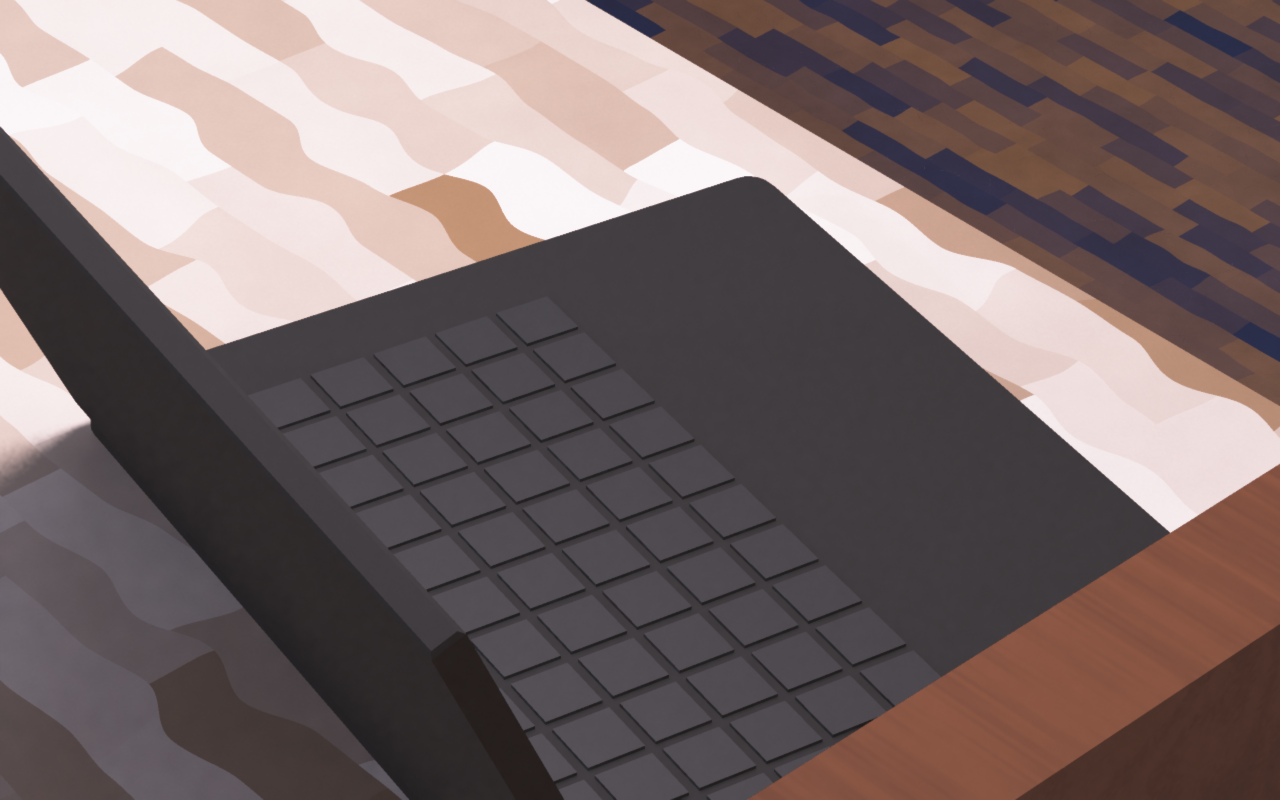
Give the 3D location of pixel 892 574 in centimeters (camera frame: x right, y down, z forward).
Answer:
(6.3, 4.4, 108.4)

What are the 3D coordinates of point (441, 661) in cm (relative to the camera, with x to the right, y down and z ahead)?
(-3.6, 4.7, 78.6)

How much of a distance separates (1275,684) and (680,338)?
64.5 centimetres

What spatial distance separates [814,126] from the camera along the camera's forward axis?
3005mm

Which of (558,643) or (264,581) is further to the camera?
(558,643)

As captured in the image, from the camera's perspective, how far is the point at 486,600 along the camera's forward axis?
1067 millimetres

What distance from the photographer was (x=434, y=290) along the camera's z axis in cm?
117.4

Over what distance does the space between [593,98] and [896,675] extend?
0.932ft

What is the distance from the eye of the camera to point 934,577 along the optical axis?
1.084 m

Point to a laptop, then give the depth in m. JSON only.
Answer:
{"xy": [588, 491], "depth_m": 1.106}

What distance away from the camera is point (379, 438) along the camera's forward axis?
1.118 meters

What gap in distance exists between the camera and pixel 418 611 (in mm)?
791

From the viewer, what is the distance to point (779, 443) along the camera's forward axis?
1.125 metres

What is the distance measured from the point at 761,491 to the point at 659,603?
5.4 cm

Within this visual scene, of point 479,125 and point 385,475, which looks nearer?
point 385,475

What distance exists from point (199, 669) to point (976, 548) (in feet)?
0.648

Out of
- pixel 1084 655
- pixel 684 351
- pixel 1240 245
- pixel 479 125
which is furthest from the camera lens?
pixel 1240 245

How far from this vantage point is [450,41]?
1298 millimetres
